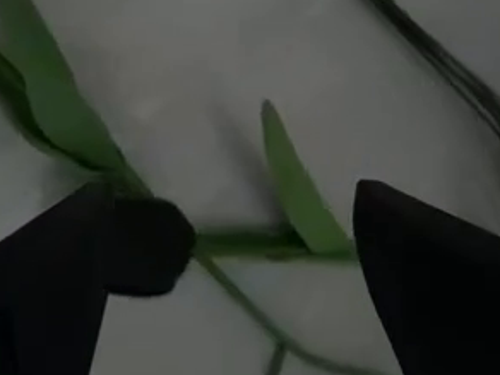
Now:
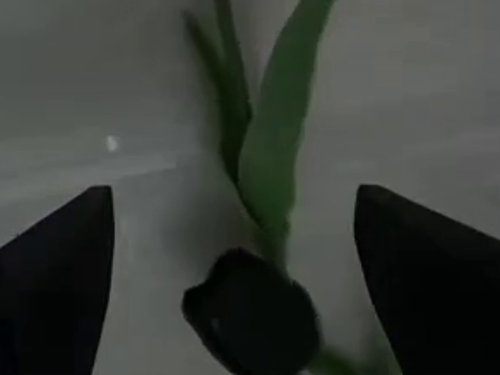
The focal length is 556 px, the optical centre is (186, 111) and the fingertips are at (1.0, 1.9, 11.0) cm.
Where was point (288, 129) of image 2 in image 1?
[56, 81]
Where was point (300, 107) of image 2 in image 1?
[55, 52]
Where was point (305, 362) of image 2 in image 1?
[190, 255]
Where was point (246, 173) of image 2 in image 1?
[53, 134]
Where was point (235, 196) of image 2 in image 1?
[70, 160]
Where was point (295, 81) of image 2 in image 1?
[34, 33]
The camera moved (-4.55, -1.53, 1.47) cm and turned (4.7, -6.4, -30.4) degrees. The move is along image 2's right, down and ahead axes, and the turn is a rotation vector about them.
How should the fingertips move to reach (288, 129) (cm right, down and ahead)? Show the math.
In image 1: (56, 81)
Lens distortion: small
Without the rotation = (56, 81) rotated by (-4.7, 6.4, 30.4) degrees = (138, 80)
Parallax in x = 138 − 288 = -150 px
Pixels from centre = 138 − 186 = -48 px
Depth = (focal length × move right − pixels from centre × move ahead) / parallax = (556 × (-4.55) − (-48) × 1.47) / (-150) = (-2529.8 − (-70.56)) / (-150) = -2459.24 / (-150) = 16.4 cm
Right of the camera = (x − centre x) × depth / focal length = (288 − 186) × 16.4 / 556 = 3.0 cm
Down from the camera = (y − centre y) × depth / focal length = (129 − 111) × 16.4 / 556 = 0.5 cm
From the fingertips = (right, down, depth) − fingertips = (3.0, 0.5, 16.4) − (1.0, 1.9, 11.0) = (2.0, -1.4, 5.4) cm
Between the fingers? no
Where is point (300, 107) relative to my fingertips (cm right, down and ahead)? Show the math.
In image 1: (55, 52)
Lens distortion: small
Without the rotation = (55, 52) rotated by (-4.7, 6.4, 30.4) degrees = (152, 56)
Parallax in x = 152 − 300 = -148 px
Pixels from centre = 152 − 186 = -34 px
Depth = (focal length × move right − pixels from centre × move ahead) / parallax = (556 × (-4.55) − (-34) × 1.47) / (-148) = (-2529.8 − (-49.98)) / (-148) = -2479.82 / (-148) = 16.8 cm
Right of the camera = (x − centre x) × depth / focal length = (300 − 186) × 16.8 / 556 = 3.4 cm
Down from the camera = (y − centre y) × depth / focal length = (107 − 111) × 16.8 / 556 = -0.1 cm
From the fingertips = (right, down, depth) − fingertips = (3.4, -0.1, 16.8) − (1.0, 1.9, 11.0) = (2.4, -2.0, 5.8) cm
Between the fingers? no
